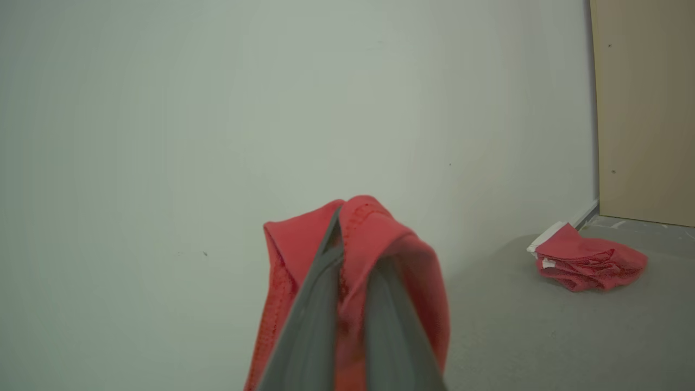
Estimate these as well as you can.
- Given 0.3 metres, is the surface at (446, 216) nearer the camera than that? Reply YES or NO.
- NO
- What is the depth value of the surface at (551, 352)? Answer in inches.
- 13.3 inches
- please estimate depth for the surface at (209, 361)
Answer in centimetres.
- 42.1 centimetres
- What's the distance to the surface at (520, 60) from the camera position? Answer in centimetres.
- 78.2 centimetres
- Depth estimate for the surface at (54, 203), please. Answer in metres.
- 0.326 metres
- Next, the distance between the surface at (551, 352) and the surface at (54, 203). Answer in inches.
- 26.9 inches
